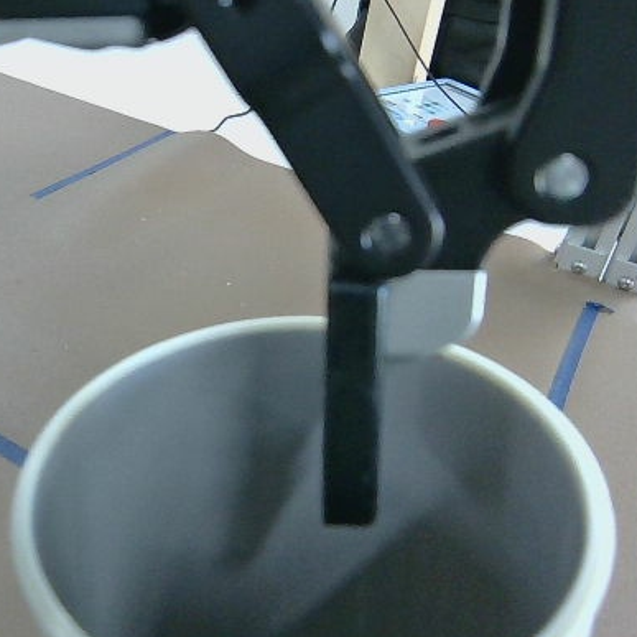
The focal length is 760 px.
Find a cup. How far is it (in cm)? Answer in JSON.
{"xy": [178, 557], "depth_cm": 14.6}
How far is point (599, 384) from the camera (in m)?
0.464
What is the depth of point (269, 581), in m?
0.157
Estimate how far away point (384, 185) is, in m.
0.094
